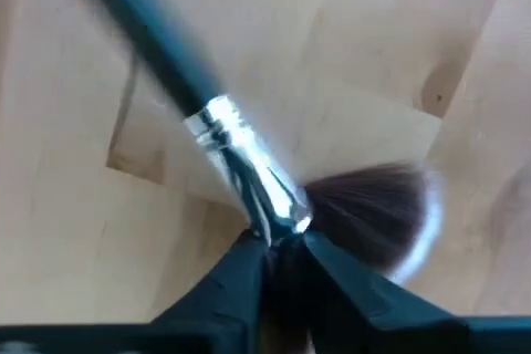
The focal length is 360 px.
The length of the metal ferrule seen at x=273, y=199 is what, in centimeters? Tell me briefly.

Along its longest axis, the metal ferrule seen at x=273, y=199 measures 3.9 cm.

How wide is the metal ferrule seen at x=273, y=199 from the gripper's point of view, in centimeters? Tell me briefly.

The physical width of the metal ferrule seen at x=273, y=199 comes out to 1.3 cm.

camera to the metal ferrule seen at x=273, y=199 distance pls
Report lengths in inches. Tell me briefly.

The metal ferrule seen at x=273, y=199 is at a depth of 3.5 in.

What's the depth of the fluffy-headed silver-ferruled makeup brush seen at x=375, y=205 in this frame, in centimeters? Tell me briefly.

Measured from the camera, the fluffy-headed silver-ferruled makeup brush seen at x=375, y=205 is 9.7 cm away.

